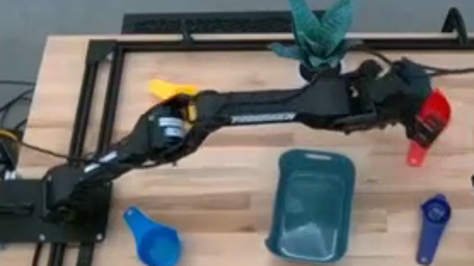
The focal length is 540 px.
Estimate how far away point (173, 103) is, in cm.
80.1
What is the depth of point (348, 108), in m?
0.789
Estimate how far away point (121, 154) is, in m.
0.834
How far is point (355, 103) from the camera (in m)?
0.847
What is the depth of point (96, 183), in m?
0.878
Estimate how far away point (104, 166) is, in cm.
85.2
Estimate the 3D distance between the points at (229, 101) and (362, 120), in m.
0.195
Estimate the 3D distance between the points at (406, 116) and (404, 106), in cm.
12.4
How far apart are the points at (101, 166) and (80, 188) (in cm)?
6.6
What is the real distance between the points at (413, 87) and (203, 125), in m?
0.305
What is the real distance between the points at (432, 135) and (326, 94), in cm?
21.2
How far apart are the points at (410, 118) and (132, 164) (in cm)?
45.6
